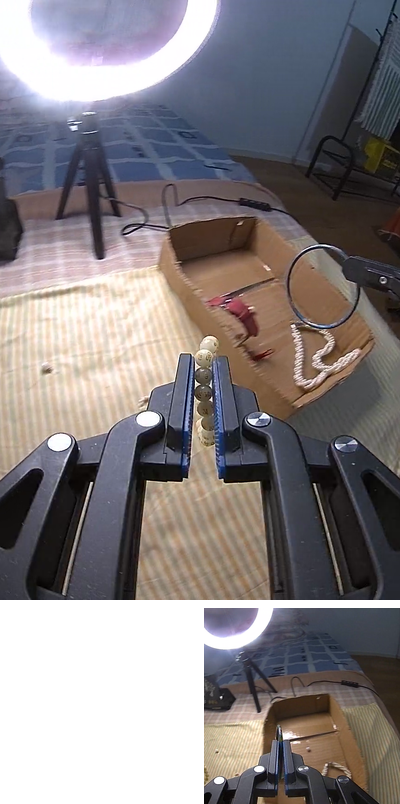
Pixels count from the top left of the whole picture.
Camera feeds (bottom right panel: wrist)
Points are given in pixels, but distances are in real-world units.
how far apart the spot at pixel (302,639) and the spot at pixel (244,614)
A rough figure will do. 868 mm.
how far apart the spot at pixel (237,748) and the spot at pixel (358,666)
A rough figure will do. 652 mm.
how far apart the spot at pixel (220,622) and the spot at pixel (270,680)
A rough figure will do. 332 mm.
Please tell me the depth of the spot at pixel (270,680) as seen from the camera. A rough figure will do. 549 mm.
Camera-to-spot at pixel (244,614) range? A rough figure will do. 256 mm.
